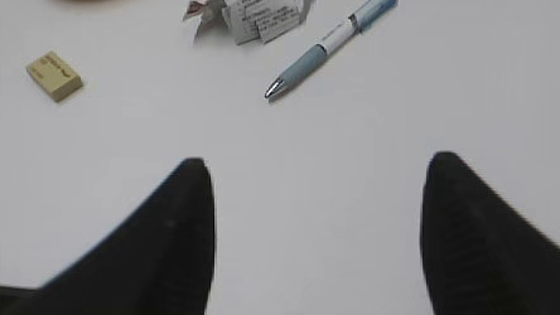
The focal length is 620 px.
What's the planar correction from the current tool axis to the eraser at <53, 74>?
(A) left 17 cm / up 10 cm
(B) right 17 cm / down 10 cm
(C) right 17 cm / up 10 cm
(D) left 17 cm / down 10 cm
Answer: D
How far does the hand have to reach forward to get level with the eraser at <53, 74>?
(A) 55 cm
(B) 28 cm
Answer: B
